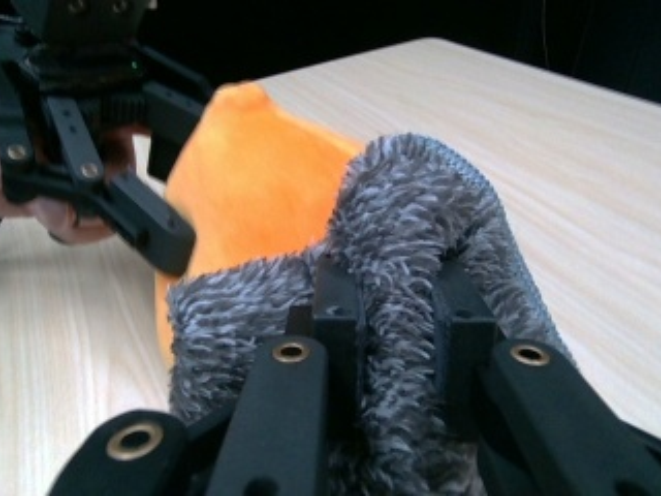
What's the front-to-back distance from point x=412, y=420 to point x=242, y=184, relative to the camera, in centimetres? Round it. 8
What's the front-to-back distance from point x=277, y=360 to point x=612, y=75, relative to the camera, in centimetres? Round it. 131
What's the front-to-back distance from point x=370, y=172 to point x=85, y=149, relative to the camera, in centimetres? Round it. 7
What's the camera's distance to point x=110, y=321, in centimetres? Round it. 27
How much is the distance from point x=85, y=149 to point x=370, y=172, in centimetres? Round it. 12
